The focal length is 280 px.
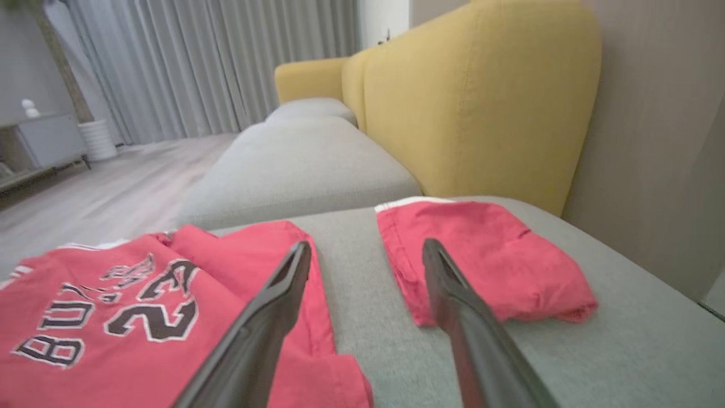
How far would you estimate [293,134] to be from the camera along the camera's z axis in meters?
1.030

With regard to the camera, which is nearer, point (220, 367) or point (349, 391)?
point (220, 367)

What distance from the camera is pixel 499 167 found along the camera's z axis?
554mm

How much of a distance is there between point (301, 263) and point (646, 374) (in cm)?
25.1

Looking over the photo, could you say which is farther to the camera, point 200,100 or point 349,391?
point 200,100

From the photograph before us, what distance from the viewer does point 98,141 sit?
247.5cm

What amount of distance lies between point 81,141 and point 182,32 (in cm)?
151.7

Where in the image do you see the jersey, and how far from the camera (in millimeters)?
(131, 317), 245 millimeters

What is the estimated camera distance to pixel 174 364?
0.667 feet

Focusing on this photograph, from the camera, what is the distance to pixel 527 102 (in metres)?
0.499

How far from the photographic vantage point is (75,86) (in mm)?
2338

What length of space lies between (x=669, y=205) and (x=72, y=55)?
4.281 m

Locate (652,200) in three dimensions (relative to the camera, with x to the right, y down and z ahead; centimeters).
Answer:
(50.6, -4.6, 46.9)

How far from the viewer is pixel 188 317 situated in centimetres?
24.2

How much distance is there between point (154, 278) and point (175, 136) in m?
3.736

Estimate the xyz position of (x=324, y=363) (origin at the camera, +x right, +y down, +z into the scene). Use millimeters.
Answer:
(-24, 85, 174)

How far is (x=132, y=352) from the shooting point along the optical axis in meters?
0.213

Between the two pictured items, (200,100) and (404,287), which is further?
(200,100)
